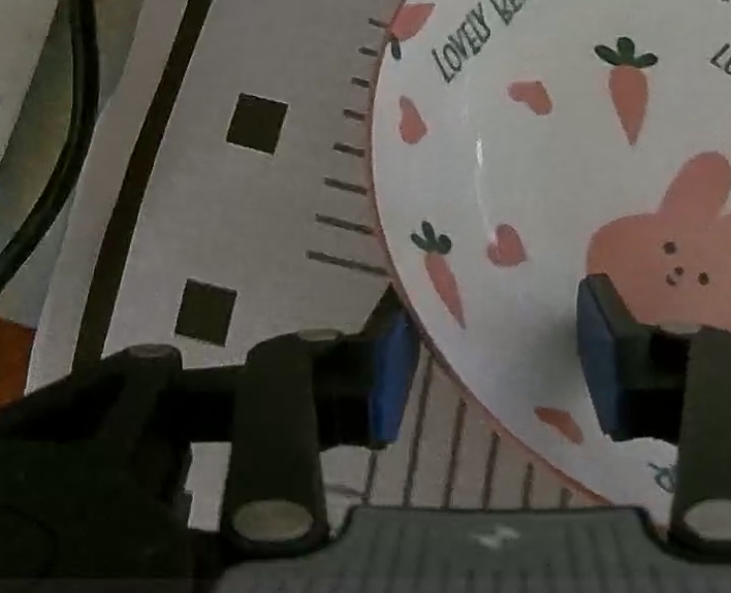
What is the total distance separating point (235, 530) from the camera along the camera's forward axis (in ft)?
0.22

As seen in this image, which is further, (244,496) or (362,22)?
(362,22)

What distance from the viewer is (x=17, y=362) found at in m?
0.21

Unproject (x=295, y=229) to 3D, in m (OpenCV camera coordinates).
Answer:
(-0.019, -0.018, 0.212)

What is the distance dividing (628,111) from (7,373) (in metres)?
0.18

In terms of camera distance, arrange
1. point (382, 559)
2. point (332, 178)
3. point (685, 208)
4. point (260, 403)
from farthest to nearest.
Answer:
point (332, 178) → point (685, 208) → point (260, 403) → point (382, 559)

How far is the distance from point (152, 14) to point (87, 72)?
0.07 metres

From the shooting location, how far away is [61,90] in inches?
8.61

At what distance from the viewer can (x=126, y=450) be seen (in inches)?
3.05

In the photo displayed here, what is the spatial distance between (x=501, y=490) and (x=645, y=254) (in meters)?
0.07

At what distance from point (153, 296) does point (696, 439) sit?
0.532 ft

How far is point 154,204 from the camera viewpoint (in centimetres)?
21.3

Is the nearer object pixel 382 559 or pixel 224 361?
pixel 382 559

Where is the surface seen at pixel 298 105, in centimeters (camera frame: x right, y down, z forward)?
(-2.0, -5.5, 22.0)

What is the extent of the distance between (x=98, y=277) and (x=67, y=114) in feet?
0.17

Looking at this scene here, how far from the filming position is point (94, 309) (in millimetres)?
207

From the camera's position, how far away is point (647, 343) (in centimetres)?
10.5

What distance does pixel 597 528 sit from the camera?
0.213 feet

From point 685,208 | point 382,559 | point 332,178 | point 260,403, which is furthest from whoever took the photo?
point 332,178

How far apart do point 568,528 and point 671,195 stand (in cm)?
13.2

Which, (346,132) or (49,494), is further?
(346,132)

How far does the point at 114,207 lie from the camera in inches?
8.38

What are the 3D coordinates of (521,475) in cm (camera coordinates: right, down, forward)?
(3.9, 4.8, 19.8)
